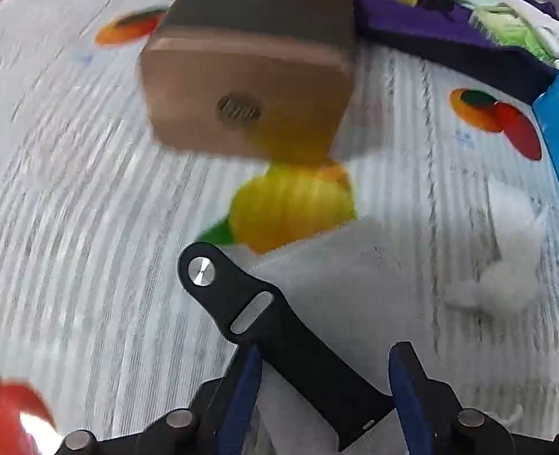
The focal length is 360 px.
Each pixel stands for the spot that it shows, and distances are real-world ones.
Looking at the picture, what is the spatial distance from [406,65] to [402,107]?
4.7 centimetres

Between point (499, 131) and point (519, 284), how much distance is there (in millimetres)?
112

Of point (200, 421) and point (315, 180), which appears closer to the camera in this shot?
point (200, 421)

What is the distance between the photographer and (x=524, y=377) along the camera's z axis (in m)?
0.13

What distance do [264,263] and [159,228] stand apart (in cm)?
4.7

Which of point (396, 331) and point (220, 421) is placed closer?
point (220, 421)

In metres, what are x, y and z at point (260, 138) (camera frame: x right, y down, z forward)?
(-0.009, -0.038, 0.150)

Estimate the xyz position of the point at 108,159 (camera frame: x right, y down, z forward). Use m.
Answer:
(-0.083, -0.034, 0.156)

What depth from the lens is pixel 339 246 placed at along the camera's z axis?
15.0 centimetres

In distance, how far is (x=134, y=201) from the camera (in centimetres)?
14.7

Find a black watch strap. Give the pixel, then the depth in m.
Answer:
[286, 345], 0.119 m

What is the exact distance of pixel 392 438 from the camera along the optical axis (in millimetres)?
116

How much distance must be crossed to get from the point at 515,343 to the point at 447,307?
4.4 centimetres

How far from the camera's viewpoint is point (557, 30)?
0.21 meters

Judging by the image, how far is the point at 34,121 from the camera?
161 mm

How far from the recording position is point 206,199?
0.15 meters

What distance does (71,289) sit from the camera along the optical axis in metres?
0.13

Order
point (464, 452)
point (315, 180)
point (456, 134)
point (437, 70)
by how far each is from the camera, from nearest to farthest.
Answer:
1. point (464, 452)
2. point (315, 180)
3. point (456, 134)
4. point (437, 70)
